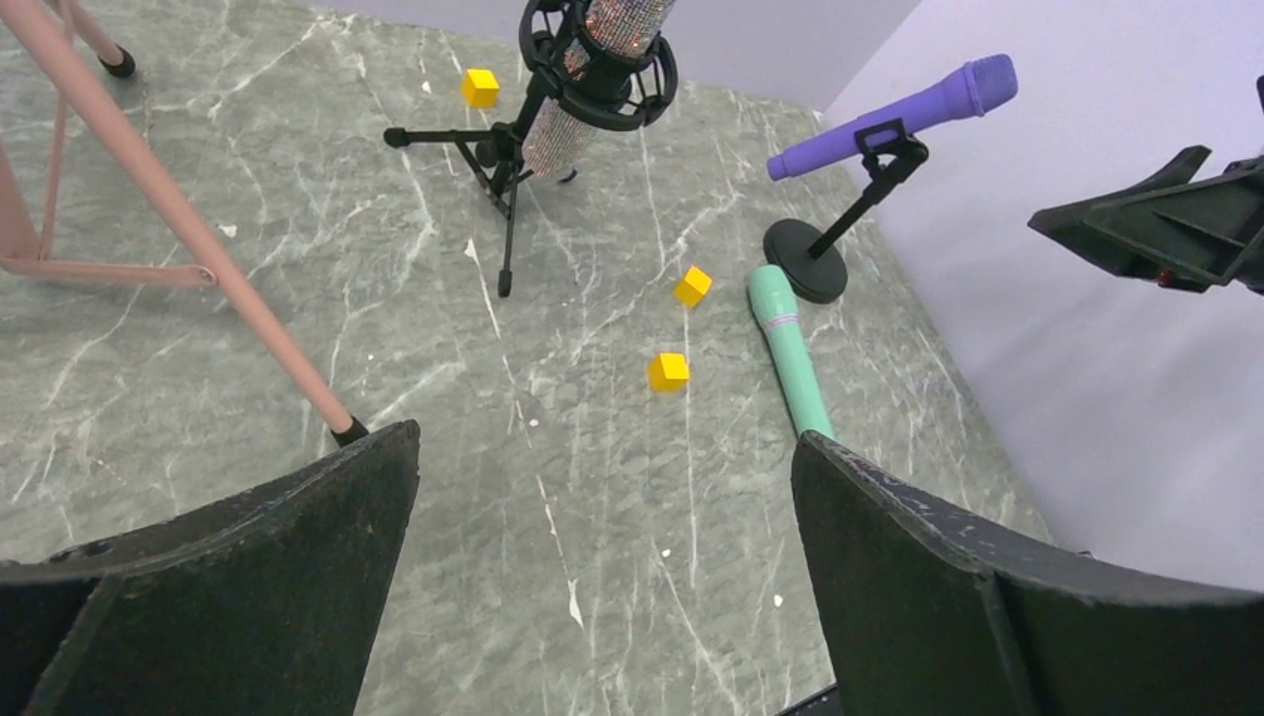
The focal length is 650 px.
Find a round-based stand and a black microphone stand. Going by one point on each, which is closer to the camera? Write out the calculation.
Round-based stand: pixel (819, 275), depth ≈ 74.3 cm
Black microphone stand: pixel (591, 88), depth ≈ 36.7 cm
Depths: 36.7 < 74.3
Closer: black microphone stand
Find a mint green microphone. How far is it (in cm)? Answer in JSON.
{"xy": [774, 305], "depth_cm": 64.9}
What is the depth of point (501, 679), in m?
0.399
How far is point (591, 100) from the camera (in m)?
0.367
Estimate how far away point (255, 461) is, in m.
0.395
